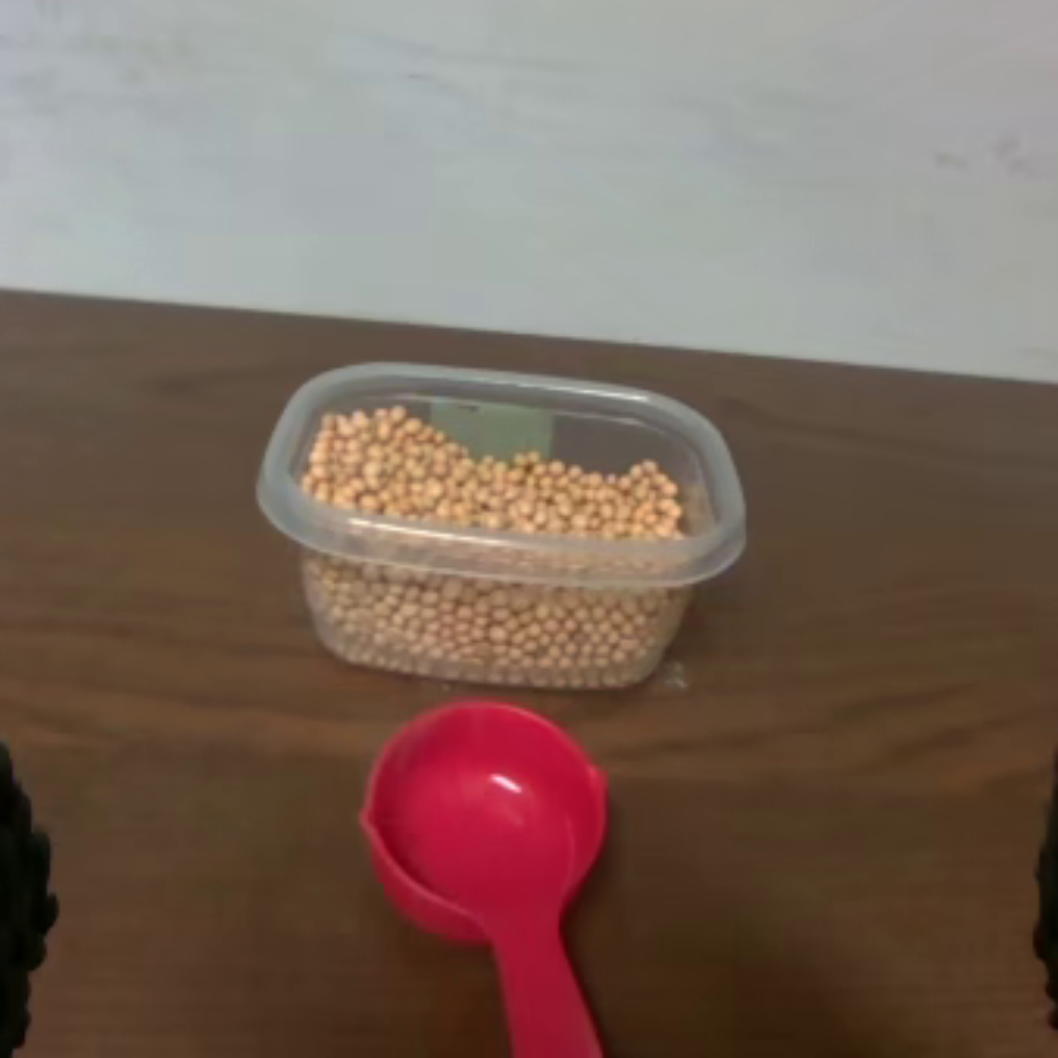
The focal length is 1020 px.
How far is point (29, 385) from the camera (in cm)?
50.7
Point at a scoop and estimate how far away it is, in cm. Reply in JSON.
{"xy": [482, 819], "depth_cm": 28.7}
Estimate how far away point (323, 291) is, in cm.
60.7
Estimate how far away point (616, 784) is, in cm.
31.9
